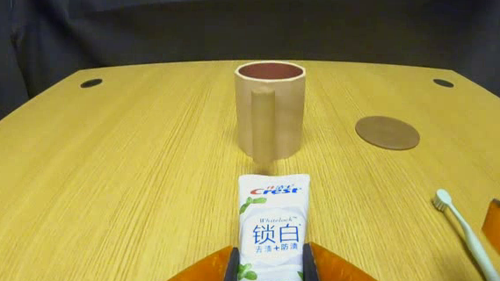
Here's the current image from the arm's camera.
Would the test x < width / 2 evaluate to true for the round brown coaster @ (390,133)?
No.
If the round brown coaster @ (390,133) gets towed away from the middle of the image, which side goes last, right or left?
Left.
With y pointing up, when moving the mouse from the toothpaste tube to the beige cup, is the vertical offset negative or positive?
Positive.
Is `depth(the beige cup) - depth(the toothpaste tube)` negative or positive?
Positive.
